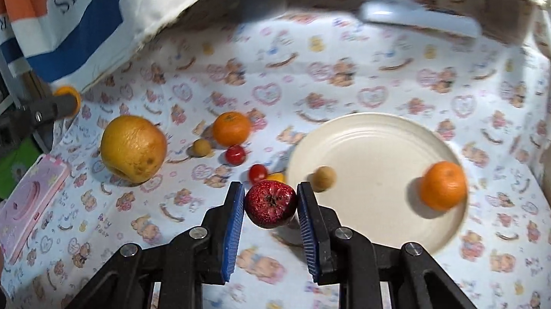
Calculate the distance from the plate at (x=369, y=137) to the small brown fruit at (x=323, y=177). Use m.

Roughly 0.092 m.

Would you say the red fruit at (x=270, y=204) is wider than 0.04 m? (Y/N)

N.

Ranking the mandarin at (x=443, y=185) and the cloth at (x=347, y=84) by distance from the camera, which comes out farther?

The cloth.

